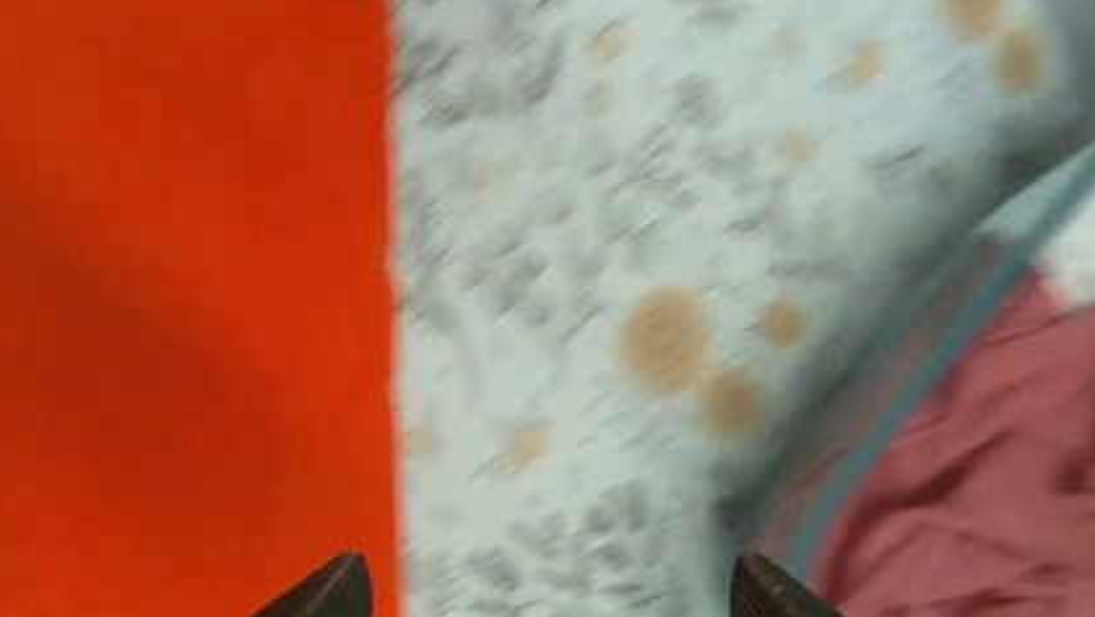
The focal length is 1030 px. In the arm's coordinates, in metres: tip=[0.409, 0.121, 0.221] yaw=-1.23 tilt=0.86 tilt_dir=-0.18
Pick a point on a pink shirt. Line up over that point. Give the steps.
Pink shirt: at (1078, 498)
Where the gripper would land: (244, 422)
Offset right in the image ≈ 0.295 m
Offset up in the image ≈ -0.039 m
Image right, in the arm's axes = (cos(yaw), sin(yaw)) = (cos(-1.23), sin(-1.23)) = (0.334, -0.942)
Image up, in the arm's axes = (-sin(yaw), cos(yaw)) = (0.942, 0.334)
Move = offset right · image right + offset up · image up = 0.295 · (0.334, -0.942) + (-0.039) · (0.942, 0.334) = (0.062, -0.291) m
Goal = tip + move = (0.409, 0.121) + (0.062, -0.291) = (0.471, -0.170) m
Distance to move = √(0.062² + (-0.291)²) = 0.298 m
Lined up before the move (within 0.02 m)? 0.298 ≥ 0.02, so no
